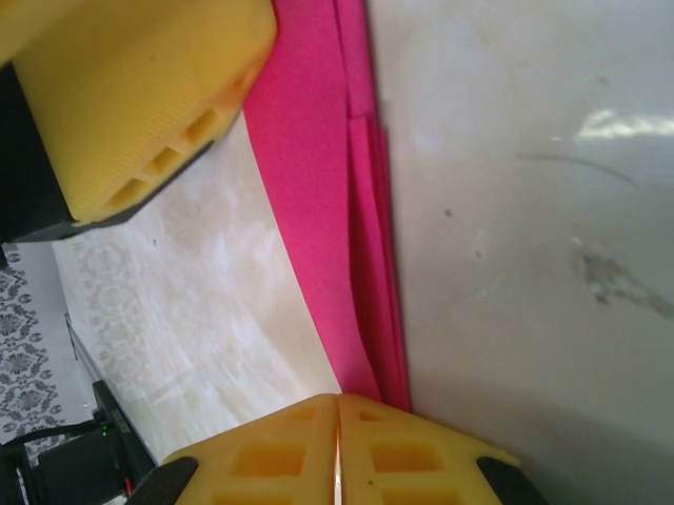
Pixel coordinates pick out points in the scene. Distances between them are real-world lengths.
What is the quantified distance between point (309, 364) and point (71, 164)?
0.070 m

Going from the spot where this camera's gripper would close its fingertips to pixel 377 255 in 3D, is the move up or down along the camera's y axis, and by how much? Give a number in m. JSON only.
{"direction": "up", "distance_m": 0.036}

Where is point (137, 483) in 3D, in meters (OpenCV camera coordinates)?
(-0.164, 0.186, 0.336)

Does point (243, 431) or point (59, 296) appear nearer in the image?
point (243, 431)

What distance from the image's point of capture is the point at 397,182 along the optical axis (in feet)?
0.232

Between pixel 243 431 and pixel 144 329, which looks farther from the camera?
pixel 144 329

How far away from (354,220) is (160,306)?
15.4cm

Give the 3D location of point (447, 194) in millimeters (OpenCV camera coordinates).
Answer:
(17, -10, 64)

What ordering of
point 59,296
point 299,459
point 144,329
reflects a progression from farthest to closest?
point 59,296, point 144,329, point 299,459

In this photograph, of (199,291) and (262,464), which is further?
(199,291)

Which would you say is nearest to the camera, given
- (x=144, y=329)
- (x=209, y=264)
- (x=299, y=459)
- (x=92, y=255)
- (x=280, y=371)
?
(x=299, y=459)

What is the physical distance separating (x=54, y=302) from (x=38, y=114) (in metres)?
0.595

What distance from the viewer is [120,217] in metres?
0.098

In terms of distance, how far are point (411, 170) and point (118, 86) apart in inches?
2.25

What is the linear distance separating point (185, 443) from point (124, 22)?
21.0 cm

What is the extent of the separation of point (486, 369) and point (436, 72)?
0.152ft

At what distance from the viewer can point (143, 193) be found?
0.090 m

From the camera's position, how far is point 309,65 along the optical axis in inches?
3.00

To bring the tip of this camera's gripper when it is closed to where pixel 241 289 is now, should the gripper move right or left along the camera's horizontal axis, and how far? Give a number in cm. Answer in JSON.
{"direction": "left", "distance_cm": 3.0}

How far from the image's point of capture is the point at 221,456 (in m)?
0.064

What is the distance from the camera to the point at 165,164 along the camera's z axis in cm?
8.7

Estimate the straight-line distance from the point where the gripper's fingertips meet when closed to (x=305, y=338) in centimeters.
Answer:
2.1

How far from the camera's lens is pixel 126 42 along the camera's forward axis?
75 millimetres

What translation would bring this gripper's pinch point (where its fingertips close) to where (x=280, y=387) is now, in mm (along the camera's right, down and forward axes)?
(-17, 3, 28)

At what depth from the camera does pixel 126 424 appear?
1.178ft

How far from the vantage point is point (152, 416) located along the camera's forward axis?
27.4 centimetres

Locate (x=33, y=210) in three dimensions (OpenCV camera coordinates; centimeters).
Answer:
(-6.2, -0.9, 8.4)
